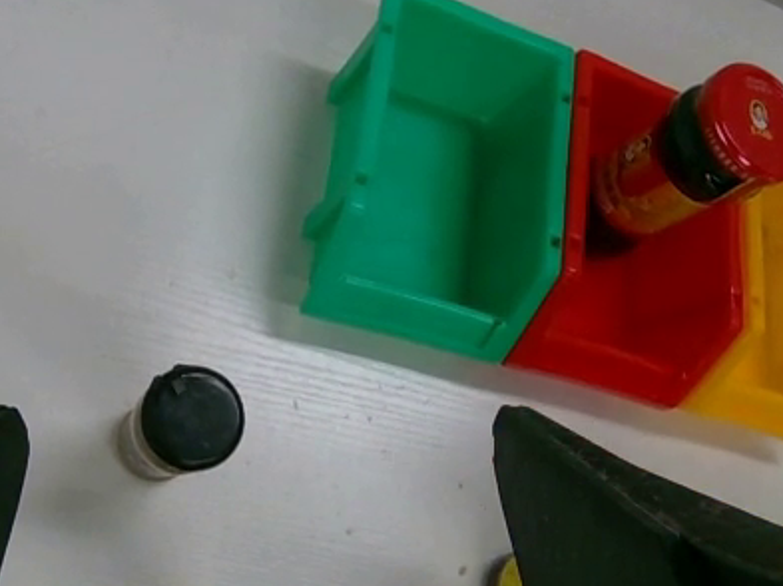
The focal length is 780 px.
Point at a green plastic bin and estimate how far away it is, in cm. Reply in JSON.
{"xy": [435, 226], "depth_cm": 47.3}
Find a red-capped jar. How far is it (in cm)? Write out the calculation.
Pixel: (732, 136)
Edge pixels: (674, 103), (714, 202)
Size in the image = sqrt((714 - 674)^2 + (202 - 103)^2) = 107 px
Physical size ≈ 5.6 cm
Depth = focal length * physical size / size in the image = 780 * 5.6 / 107 = 40.8 cm
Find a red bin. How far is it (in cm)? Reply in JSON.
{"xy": [634, 323], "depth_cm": 49.8}
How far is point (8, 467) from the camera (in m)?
0.141
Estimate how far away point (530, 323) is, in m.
0.419
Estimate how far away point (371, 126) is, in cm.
38.4
